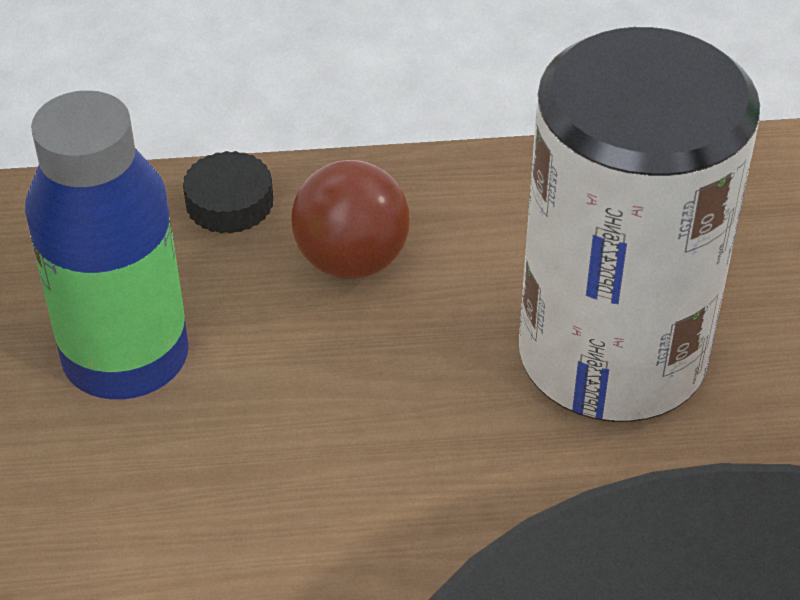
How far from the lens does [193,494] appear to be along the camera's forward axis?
1.769 feet

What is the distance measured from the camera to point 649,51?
0.501 metres

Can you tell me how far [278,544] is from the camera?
526 mm

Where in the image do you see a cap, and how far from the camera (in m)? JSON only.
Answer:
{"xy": [228, 192], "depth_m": 0.619}

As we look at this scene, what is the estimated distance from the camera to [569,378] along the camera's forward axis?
0.546 metres

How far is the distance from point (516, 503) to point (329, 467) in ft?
0.207

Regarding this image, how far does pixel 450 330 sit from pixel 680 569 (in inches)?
5.21

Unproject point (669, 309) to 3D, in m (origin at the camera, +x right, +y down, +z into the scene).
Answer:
(0.084, 0.003, 0.514)

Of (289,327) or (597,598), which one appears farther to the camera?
(289,327)

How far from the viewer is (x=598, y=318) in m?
0.519

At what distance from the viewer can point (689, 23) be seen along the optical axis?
5.923 feet

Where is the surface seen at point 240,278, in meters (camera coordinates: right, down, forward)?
(-0.059, -0.008, 0.605)

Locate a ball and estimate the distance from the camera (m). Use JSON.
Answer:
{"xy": [350, 219], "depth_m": 0.573}

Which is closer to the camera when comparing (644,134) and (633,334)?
(644,134)

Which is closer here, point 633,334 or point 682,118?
point 682,118

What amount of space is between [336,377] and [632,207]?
13.9 cm

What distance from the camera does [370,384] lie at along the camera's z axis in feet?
1.872

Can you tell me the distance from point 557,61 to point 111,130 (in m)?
0.137

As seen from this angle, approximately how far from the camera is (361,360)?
57.8 centimetres
